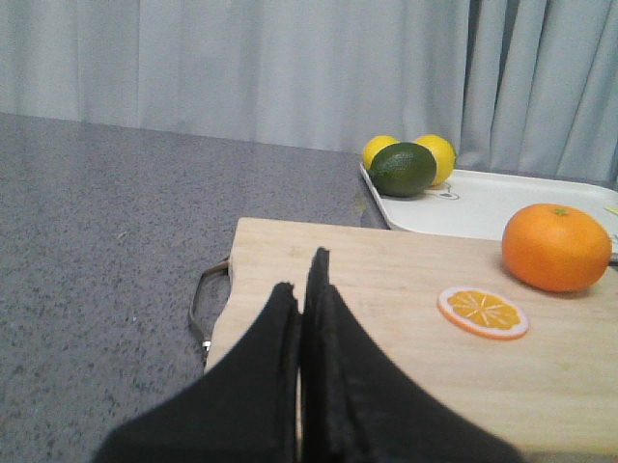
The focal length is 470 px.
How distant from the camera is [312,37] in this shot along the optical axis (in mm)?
720

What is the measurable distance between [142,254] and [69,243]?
0.058m

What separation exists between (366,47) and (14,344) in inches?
24.47

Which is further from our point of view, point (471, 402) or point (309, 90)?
point (309, 90)

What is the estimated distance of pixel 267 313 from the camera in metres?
0.106

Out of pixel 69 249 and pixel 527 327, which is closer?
pixel 527 327

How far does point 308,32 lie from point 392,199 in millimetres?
311

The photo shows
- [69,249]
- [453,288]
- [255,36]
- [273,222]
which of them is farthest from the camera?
[255,36]

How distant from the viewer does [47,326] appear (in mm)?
273

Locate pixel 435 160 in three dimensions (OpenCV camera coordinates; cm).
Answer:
(15.1, -6.0, 57.2)

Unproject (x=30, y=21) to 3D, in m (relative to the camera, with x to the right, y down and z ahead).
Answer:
(-0.403, -0.272, 0.688)

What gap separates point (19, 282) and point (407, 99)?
61.3 centimetres

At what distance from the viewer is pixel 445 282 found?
355 millimetres

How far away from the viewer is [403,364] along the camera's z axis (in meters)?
0.257

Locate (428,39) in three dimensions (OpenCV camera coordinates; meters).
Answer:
(0.181, -0.262, 0.729)

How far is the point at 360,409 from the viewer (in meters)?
0.066

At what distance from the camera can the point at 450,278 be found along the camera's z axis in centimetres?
36.1

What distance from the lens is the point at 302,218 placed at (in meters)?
0.483

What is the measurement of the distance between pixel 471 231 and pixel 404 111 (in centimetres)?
32.9

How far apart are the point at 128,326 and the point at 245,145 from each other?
1.644 feet

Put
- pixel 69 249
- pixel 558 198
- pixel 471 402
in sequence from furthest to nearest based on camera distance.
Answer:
1. pixel 558 198
2. pixel 69 249
3. pixel 471 402

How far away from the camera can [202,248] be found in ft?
1.286
